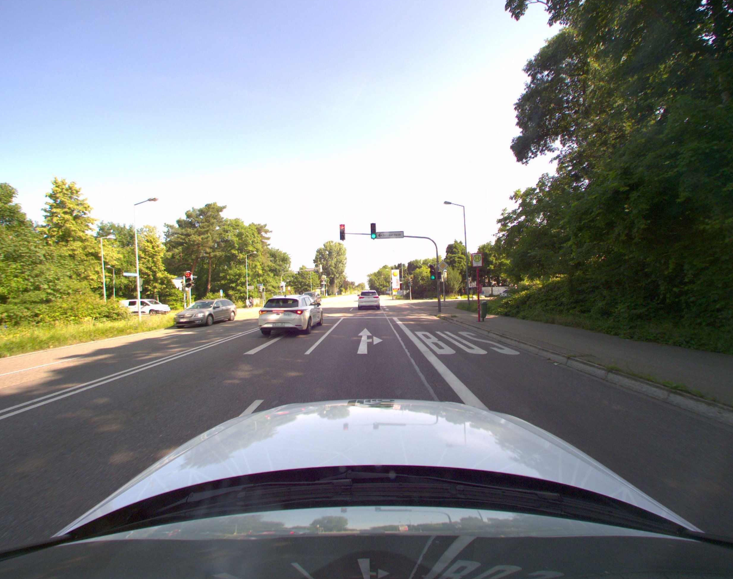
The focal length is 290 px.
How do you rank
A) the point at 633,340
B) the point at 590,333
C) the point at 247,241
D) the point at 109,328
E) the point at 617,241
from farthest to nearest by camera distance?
the point at 247,241
the point at 109,328
the point at 590,333
the point at 617,241
the point at 633,340

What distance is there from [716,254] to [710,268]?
472 mm

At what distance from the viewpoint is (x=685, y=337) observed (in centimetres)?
690

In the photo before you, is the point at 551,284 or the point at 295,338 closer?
the point at 295,338

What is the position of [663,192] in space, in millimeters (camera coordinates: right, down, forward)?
(7608, -2455, 7369)

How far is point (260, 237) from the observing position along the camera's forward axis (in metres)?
57.3

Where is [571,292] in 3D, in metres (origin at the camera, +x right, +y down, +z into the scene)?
(8.55, 0.13, 12.04)

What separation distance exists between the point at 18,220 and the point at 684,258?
40676mm

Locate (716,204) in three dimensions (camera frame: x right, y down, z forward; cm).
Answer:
(756, -182, 621)

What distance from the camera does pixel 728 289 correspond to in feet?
21.0

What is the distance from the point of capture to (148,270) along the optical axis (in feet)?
127

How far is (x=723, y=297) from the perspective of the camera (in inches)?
258

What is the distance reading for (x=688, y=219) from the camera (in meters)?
7.61

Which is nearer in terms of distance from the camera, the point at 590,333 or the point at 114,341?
the point at 590,333

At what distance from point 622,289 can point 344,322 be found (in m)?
11.3

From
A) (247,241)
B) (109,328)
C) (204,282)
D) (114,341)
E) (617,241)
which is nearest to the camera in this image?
(617,241)

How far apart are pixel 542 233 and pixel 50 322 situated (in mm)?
32636

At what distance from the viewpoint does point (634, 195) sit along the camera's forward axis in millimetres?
6417

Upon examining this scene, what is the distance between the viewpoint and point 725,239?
582 centimetres

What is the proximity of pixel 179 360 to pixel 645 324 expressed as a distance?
1220cm

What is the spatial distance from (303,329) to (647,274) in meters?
11.6

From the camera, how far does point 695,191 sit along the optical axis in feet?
19.4

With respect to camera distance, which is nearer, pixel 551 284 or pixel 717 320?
pixel 717 320
